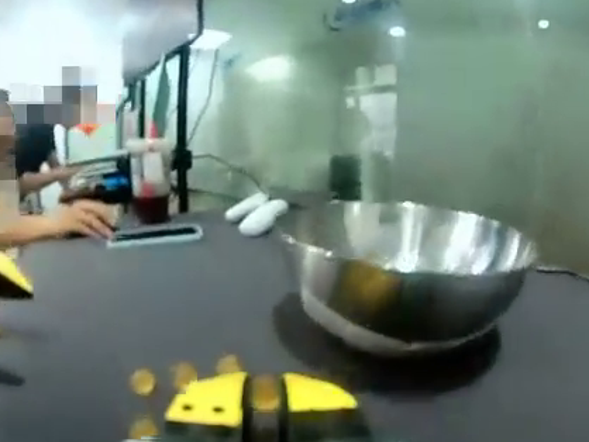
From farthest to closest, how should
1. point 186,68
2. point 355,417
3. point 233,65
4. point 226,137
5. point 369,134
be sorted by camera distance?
point 226,137 → point 233,65 → point 186,68 → point 369,134 → point 355,417

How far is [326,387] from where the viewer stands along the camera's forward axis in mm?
96

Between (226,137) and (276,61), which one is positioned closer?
(276,61)

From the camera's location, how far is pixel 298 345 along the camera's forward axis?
21.4 centimetres

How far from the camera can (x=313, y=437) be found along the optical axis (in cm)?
6.3

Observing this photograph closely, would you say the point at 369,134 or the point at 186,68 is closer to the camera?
the point at 369,134

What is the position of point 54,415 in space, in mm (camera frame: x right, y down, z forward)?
(-143, 118, 104)

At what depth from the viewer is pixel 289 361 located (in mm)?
194

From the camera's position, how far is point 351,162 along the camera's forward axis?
2.474ft

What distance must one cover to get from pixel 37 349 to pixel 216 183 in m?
1.172

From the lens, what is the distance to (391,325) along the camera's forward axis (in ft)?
0.457

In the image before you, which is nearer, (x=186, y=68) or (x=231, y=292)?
(x=231, y=292)

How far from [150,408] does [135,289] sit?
0.606ft

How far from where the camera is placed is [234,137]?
44.76 inches

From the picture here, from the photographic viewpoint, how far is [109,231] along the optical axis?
49.1 centimetres

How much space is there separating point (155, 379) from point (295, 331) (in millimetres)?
119

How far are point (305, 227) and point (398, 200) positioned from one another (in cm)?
47.9

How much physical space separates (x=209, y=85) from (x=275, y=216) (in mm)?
971

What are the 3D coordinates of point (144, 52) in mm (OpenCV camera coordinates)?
(-471, -563, 762)

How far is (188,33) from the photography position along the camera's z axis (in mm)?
562

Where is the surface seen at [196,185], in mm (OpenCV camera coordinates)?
(-493, -187, 1437)

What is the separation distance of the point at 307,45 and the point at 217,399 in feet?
2.964

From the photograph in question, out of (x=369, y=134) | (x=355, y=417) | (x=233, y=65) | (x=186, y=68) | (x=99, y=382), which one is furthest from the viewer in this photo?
(x=233, y=65)
